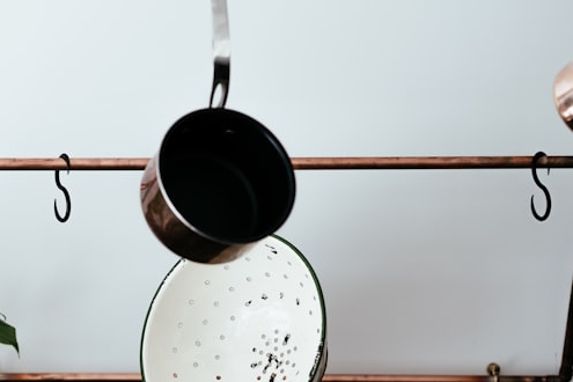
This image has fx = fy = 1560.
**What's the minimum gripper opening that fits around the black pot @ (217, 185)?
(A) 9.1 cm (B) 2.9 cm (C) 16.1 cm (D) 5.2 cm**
(C) 16.1 cm

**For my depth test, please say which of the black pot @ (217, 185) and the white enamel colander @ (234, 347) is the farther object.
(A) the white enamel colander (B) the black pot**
(A) the white enamel colander

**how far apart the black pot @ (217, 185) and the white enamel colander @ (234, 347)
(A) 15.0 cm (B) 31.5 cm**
(B) 31.5 cm

